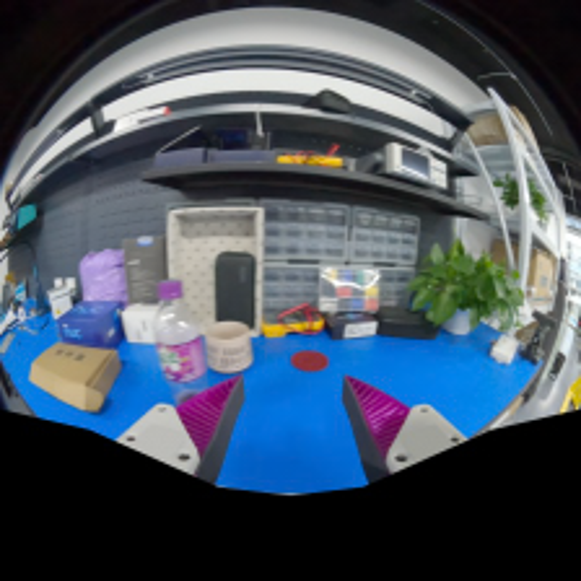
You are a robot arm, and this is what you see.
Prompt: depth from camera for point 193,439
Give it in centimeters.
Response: approximately 7.5cm

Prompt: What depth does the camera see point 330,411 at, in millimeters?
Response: approximately 352mm

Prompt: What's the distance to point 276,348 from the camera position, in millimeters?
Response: approximately 567mm

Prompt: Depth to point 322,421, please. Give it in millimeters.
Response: approximately 328mm

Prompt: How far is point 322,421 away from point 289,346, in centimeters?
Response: approximately 27.0cm

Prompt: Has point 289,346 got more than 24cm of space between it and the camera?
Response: yes

